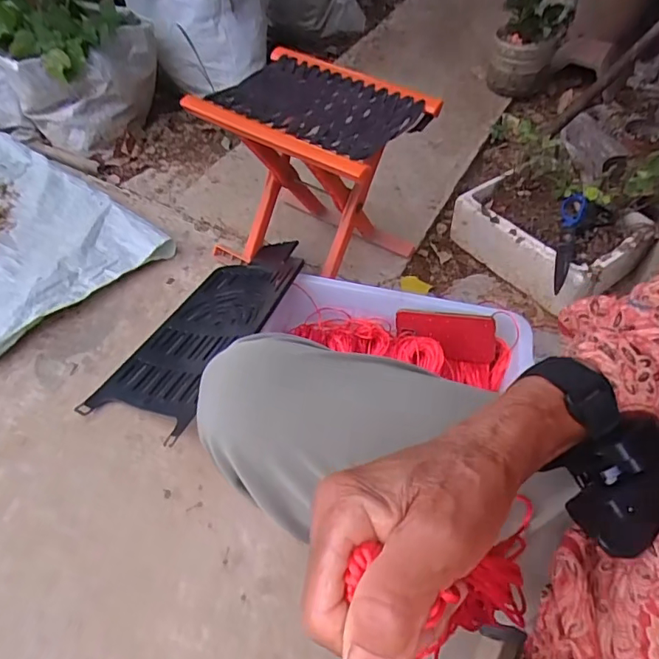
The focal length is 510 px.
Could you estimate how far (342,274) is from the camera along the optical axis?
1050 millimetres

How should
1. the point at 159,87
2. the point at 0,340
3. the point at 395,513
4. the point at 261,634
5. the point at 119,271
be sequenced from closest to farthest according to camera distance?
the point at 395,513
the point at 261,634
the point at 0,340
the point at 119,271
the point at 159,87

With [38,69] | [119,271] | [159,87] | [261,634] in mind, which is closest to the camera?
[261,634]

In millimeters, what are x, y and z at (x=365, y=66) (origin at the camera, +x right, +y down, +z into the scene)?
(115, -828, 1606)

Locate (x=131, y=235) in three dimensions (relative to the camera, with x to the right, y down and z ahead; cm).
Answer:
(-39.9, -18.9, 103.9)

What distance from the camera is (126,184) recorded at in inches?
48.00

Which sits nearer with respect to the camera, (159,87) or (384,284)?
(384,284)

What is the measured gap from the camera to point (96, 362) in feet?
2.85

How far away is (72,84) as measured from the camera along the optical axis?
1.19m

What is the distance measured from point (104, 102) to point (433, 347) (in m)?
1.03

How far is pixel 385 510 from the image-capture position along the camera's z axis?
0.20 m

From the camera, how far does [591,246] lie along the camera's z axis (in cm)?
92.0

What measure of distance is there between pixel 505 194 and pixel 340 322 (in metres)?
0.45

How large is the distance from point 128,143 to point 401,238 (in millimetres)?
762

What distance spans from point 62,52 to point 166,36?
0.29m

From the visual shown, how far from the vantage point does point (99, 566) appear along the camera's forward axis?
664mm

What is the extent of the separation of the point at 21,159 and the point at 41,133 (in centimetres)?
13.6

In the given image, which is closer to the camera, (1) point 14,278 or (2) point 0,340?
(2) point 0,340

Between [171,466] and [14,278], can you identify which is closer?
[171,466]

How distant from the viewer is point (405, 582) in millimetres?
174

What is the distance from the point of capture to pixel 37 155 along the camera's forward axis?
126.9cm

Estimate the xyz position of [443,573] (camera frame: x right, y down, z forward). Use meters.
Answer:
(0.040, 0.086, 0.177)

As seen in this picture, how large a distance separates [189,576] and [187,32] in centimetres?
134.1
